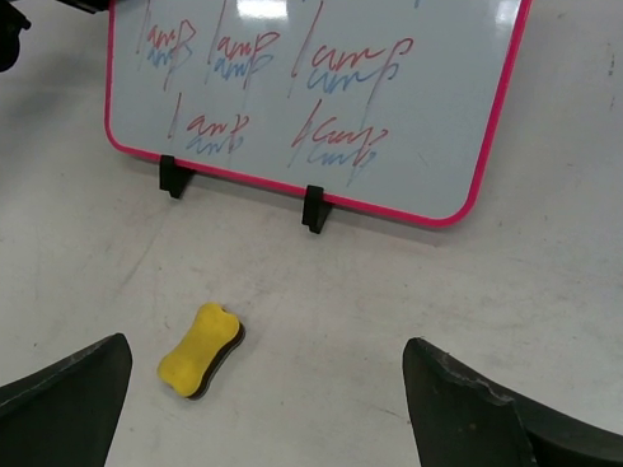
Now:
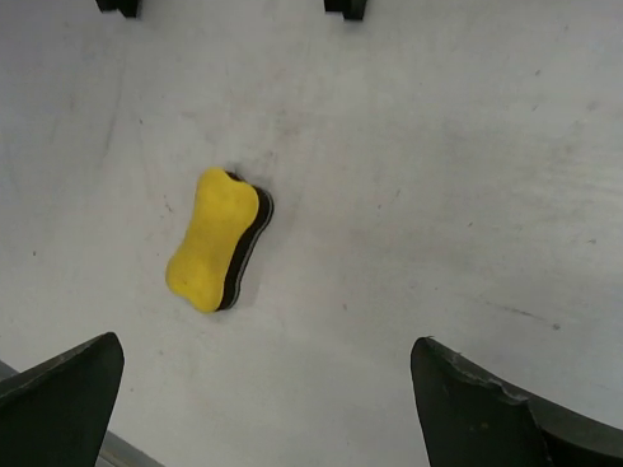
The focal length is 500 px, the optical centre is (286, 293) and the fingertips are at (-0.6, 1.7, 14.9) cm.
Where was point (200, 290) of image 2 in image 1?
[184, 379]
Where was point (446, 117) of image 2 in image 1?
[358, 299]
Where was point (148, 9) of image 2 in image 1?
[185, 200]
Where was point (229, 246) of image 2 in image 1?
[212, 352]
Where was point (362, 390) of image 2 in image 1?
[286, 462]
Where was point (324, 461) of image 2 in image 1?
out of view
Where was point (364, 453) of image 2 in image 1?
out of view
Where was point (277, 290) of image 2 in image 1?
[236, 389]
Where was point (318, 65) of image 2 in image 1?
[288, 259]
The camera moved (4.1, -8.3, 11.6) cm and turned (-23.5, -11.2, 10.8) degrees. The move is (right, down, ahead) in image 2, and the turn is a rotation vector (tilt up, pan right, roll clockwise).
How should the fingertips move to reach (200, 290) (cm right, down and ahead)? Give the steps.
Match in image 1: (184, 379)
Lens distortion: small
Without the rotation = (184, 379) rotated by (23.5, 11.2, -10.8) degrees = (282, 180)
Disparity in y = 180 - 290 = -110 px
Pixels from centre = 180 - 293 = -113 px
Depth = (focal length * move down - pixels from centre * move ahead) / disparity = (500 * (-8.3) - (-113) * 11.6) / (-110) = (-4150 - (-1310.8)) / (-110) = -2839.2 / (-110) = 25.8 cm
Right of the camera = (x - centre x) * depth / focal length = (200 - 286) * 25.8 / 500 = -4.4 cm
Down from the camera = (y - centre y) * depth / focal length = (290 - 293) * 25.8 / 500 = -0.2 cm
Offset = (right, down, depth) - fingertips = (-4.4, -0.2, 25.8) - (-0.6, 1.7, 14.9) = (-3.8, -1.9, 10.9) cm
Would the fingertips close on that exact spot? no
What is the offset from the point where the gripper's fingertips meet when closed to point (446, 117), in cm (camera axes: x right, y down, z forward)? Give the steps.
Match in image 1: (358, 299)
Lens distortion: small
Without the rotation = (358, 299) rotated by (23.5, 11.2, -10.8) degrees = (453, 51)
Disparity in y = 51 - 117 = -66 px
Pixels from centre = 51 - 293 = -242 px
Depth = (focal length * move down - pixels from centre * move ahead) / disparity = (500 * (-8.3) - (-242) * 11.6) / (-66) = (-4150 - (-2807.2)) / (-66) = -1342.8 / (-66) = 20.3 cm
Right of the camera = (x - centre x) * depth / focal length = (446 - 286) * 20.3 / 500 = 6.5 cm
Down from the camera = (y - centre y) * depth / focal length = (117 - 293) * 20.3 / 500 = -7.1 cm
Offset = (right, down, depth) - fingertips = (6.5, -7.1, 20.3) - (-0.6, 1.7, 14.9) = (7.1, -8.8, 5.4) cm
Would the fingertips close on that exact spot? no
